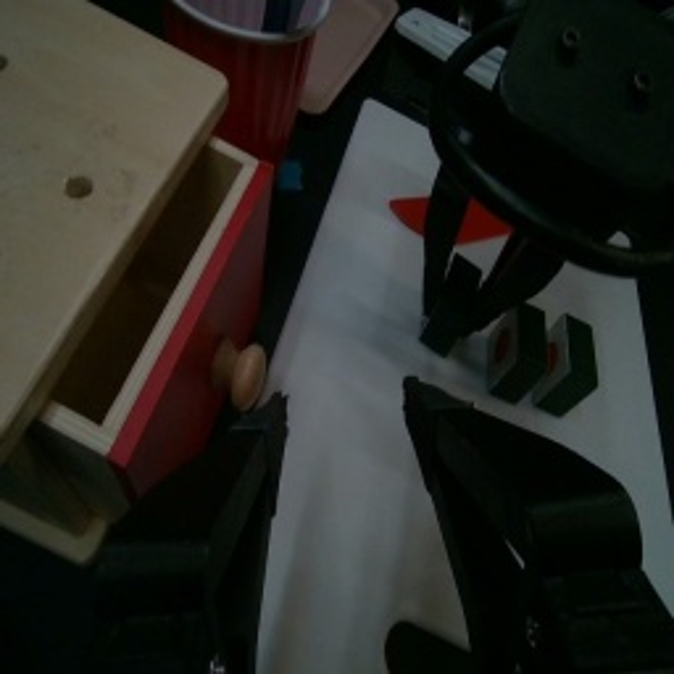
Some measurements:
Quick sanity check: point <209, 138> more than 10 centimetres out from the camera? yep
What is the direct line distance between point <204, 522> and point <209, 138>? I'd say 12.8 centimetres.
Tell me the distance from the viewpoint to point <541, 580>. 7.1 centimetres from the camera.
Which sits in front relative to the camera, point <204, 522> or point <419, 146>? Point <204, 522> is closest.
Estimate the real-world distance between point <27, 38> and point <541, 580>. Somewhere around 20.5 centimetres.
